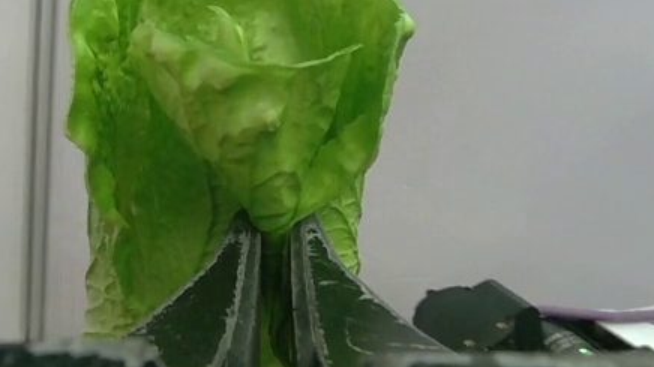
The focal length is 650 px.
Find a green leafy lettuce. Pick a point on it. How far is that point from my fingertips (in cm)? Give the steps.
Where the fingertips would meet: at (276, 223), depth ≈ 14.9 cm
Green leafy lettuce: at (240, 39), depth ≈ 13.1 cm
Forward = object depth − fingertip depth = 13.1 − 14.9 = -1.8 cm
Right of the fingertips ≈ -0.7 cm
Down from the fingertips ≈ -3.9 cm
Distance = √(forward² + right² + down²) = √((-1.8)² + (-0.7)² + (-3.9)²) = 4.4 cm
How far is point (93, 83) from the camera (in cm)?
12.9
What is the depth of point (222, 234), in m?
0.128
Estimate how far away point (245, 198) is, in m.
0.122
